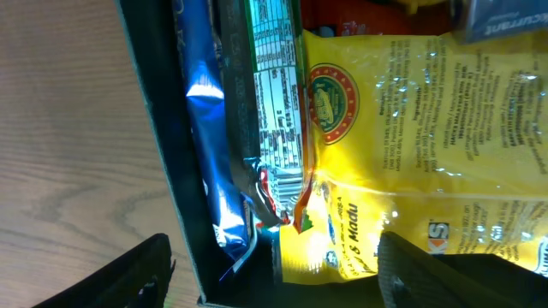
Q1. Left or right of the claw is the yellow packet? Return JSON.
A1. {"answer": "right"}

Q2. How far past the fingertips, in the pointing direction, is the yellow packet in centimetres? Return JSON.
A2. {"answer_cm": 1.2}

